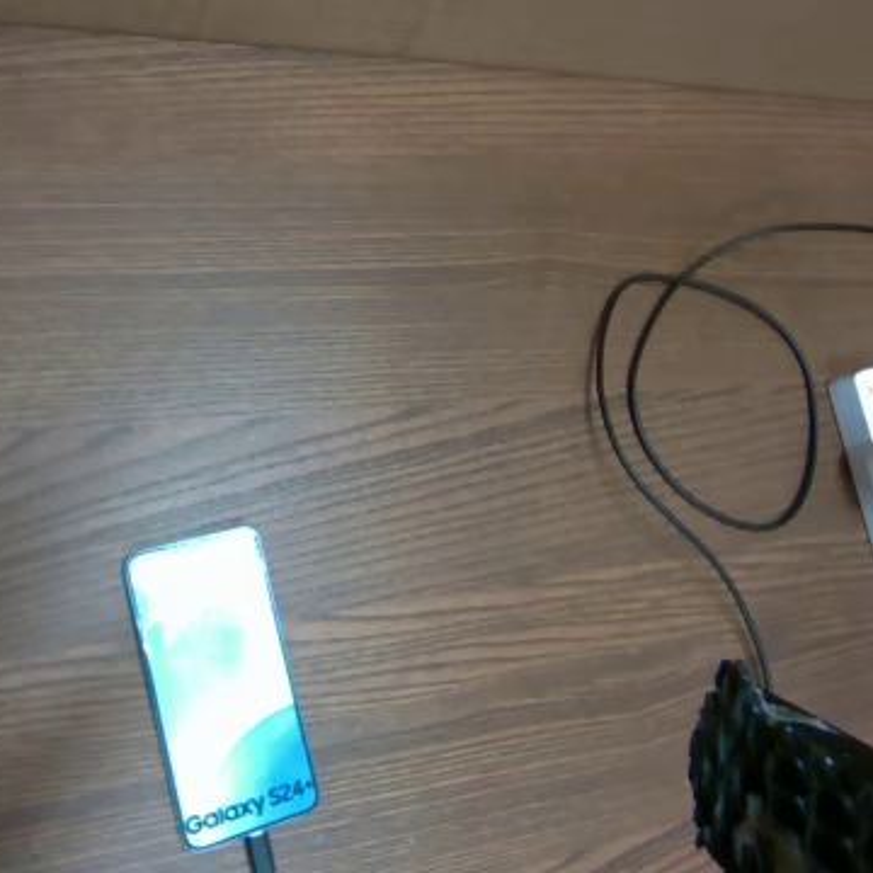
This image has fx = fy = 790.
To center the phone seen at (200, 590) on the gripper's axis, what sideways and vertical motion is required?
left by 7.4 cm, then down by 19.4 cm
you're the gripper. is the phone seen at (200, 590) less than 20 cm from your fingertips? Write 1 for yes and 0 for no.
0
